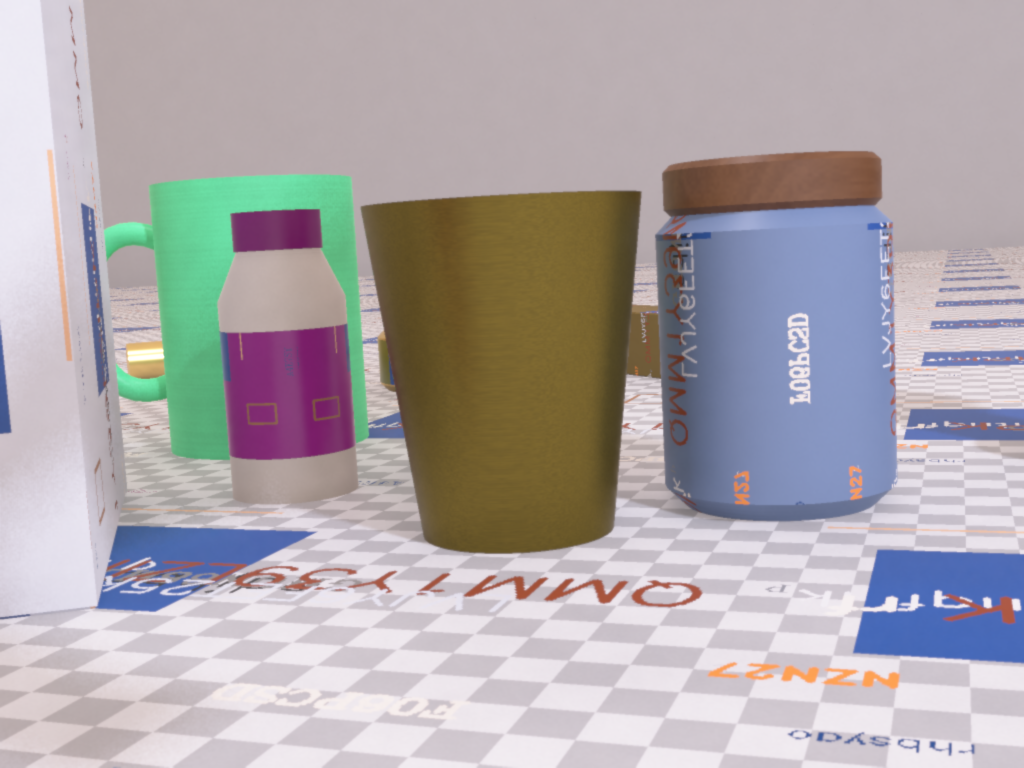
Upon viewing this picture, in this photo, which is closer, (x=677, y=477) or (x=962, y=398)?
(x=677, y=477)

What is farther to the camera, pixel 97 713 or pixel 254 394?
pixel 254 394

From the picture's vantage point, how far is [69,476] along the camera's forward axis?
294mm

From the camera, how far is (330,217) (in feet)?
1.685

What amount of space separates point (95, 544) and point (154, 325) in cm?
131.3

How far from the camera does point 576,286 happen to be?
1.044 ft

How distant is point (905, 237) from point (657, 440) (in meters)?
2.824

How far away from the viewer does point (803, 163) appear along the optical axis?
1.098 ft

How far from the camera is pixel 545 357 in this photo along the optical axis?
0.319m

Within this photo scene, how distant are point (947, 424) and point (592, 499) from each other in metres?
0.223

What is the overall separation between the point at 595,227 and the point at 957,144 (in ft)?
9.848

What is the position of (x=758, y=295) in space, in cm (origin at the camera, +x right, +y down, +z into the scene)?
(6.7, -2.4, 33.8)

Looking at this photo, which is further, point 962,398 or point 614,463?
point 962,398

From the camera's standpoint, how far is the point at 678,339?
357 millimetres

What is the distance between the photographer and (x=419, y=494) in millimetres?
344

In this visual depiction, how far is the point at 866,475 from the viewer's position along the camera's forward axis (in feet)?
1.139

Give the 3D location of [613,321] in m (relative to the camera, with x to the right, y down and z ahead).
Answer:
(0.027, -0.017, 0.330)
